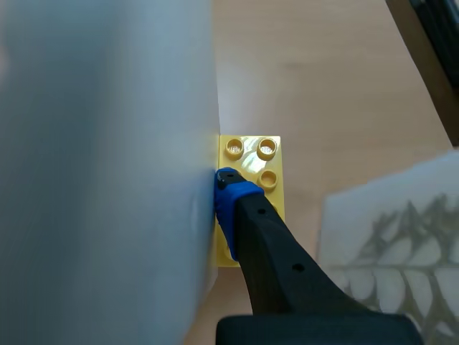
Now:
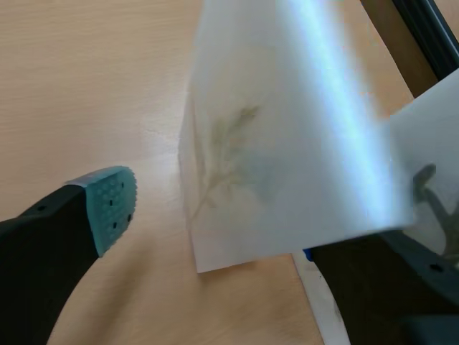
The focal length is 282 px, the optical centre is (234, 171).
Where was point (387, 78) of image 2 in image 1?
[430, 124]
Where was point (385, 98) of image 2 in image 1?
[427, 144]
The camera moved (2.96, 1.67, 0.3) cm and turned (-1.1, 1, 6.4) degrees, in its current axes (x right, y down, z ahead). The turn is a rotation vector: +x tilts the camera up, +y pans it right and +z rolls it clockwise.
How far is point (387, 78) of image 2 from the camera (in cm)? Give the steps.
Same point in image 1: (430, 124)
Lens distortion: small
With the camera's turn undone = (430, 124) rotated by (1.1, -1, -6.4) degrees = (417, 98)
Shift in x = 417 - 387 = 30 px
Pixels from centre = 417 - 234 = 183 px
Depth = (focal length * move right - pixels from centre * move ahead) / shift = (282 * 2.96 - 183 * 0.3) / 30 = (834.72 - 54.9) / 30 = 779.82 / 30 = 26.0 cm
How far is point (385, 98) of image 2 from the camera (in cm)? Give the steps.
Same point in image 1: (427, 144)
Lens distortion: small
With the camera's turn undone = (427, 144) rotated by (1.1, -1, -6.4) degrees = (416, 118)
Shift in x = 416 - 385 = 31 px
Pixels from centre = 416 - 234 = 182 px
Depth = (focal length * move right - pixels from centre * move ahead) / shift = (282 * 2.96 - 182 * 0.3) / 31 = (834.72 - 54.6) / 31 = 780.12 / 31 = 25.2 cm
